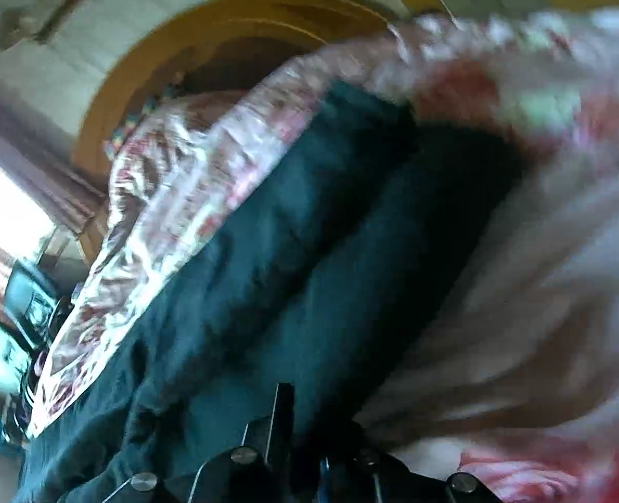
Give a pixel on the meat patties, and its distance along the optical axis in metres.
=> I can't see the meat patties here.
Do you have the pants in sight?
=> yep
